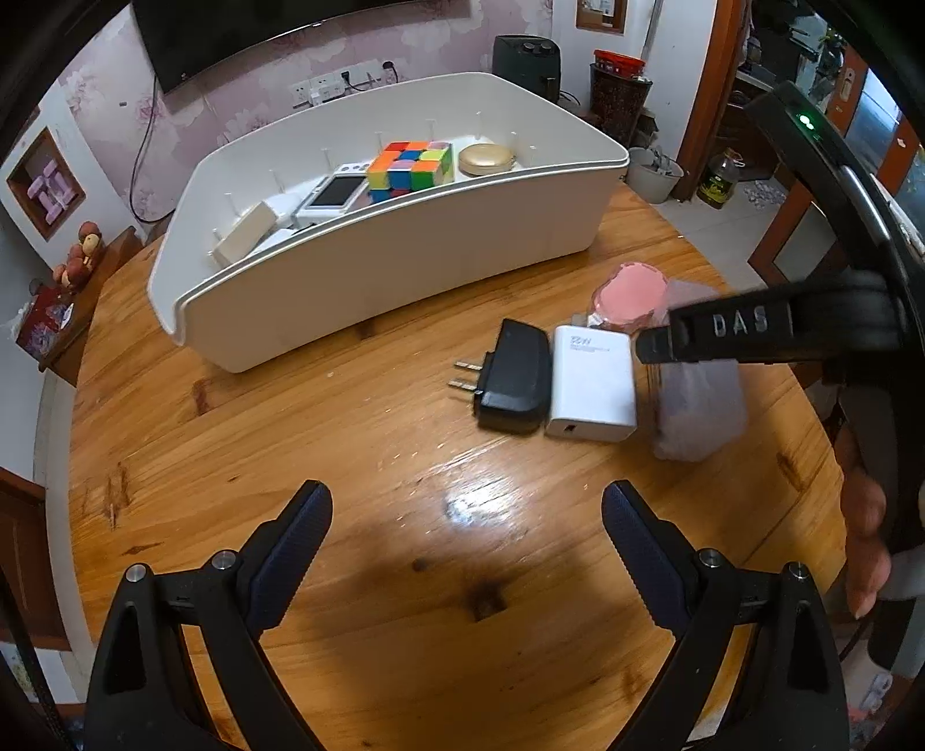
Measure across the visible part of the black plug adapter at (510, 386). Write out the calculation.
Actual span ≈ 5.9 cm
Edge pixels: (477, 426), (549, 342)
Span in pixels = √((549 − 477)² + (426 − 342)²) = 111 px
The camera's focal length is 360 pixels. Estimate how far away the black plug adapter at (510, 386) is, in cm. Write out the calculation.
Depth = focal length × actual span / span in pixels = 360 × 5.9 / 111 = 19.1 cm
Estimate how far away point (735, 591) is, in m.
0.05
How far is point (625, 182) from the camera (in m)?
1.27
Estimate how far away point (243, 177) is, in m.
0.27
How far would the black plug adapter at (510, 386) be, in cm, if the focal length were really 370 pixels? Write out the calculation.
Depth = focal length × actual span / span in pixels = 370 × 5.9 / 111 = 19.7 cm
